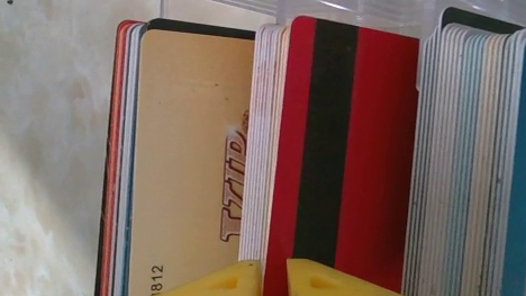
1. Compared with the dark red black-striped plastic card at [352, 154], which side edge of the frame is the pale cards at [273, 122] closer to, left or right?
Left
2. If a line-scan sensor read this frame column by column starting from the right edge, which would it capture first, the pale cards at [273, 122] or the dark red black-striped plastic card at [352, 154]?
The dark red black-striped plastic card
